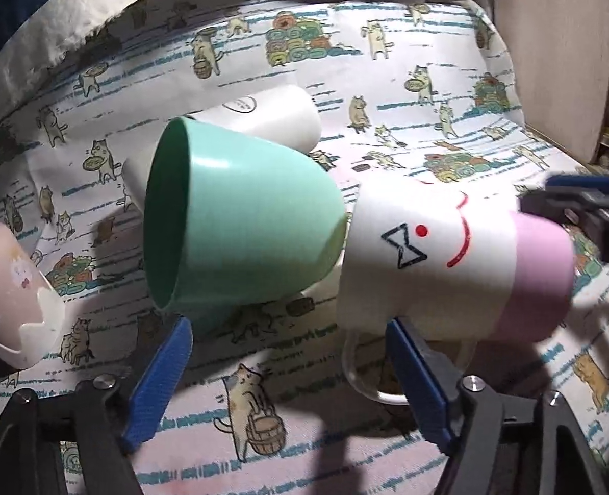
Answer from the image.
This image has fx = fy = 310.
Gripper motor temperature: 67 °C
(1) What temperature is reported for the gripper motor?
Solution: The reported gripper motor temperature is 67 °C.
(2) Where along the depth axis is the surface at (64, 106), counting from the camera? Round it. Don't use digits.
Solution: twenty-four centimetres
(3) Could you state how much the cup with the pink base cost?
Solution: The price of that cup cannot be determined from the photo.
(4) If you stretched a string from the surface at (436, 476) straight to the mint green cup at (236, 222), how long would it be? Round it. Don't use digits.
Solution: fourteen centimetres
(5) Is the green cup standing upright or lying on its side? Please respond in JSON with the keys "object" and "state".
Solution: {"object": "green cup", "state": "lying on its side"}
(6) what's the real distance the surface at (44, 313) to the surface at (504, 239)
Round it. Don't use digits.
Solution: twenty-eight centimetres
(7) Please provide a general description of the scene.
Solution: Several cups lie on a light cloth printed with cartoon animals and blue streaks. The fingers of a gripper, with blue pads, extend into view from the bottom of the image. A wooden-looking surface is partly visible in the upper right corner.
